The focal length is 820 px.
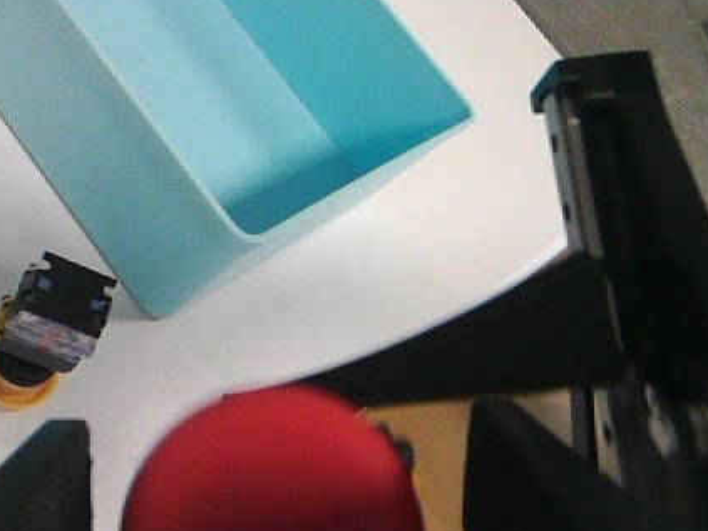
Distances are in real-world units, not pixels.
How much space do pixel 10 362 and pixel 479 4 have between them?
0.644m

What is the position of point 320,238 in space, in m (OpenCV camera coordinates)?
(-0.022, -0.018, 0.536)

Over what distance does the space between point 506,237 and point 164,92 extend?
298mm

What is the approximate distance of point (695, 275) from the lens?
14.9cm

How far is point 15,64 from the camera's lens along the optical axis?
0.402 metres

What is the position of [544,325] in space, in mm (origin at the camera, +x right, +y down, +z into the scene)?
(32, 10, 144)

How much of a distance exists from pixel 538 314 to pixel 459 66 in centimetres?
64.2

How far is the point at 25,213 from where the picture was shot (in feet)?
1.357

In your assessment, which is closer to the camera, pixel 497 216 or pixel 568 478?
pixel 568 478

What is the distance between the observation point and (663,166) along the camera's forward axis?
159 millimetres

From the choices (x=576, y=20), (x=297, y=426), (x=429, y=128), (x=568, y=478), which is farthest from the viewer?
(x=576, y=20)

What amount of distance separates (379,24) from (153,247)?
24.0 cm

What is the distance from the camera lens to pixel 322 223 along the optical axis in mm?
518

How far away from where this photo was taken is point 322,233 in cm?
53.9

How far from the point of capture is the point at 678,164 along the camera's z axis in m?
0.159

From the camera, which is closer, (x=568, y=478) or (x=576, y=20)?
(x=568, y=478)

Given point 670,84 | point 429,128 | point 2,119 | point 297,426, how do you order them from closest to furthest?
point 297,426
point 2,119
point 429,128
point 670,84

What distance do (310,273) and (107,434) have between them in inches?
6.86

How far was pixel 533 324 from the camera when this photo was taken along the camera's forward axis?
14.5 centimetres

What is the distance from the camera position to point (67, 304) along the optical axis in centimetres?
31.8

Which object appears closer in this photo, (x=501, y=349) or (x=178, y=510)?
(x=178, y=510)

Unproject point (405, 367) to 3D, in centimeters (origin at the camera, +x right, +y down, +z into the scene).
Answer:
(0.9, 1.8, 14.8)

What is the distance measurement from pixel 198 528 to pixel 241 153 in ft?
1.421
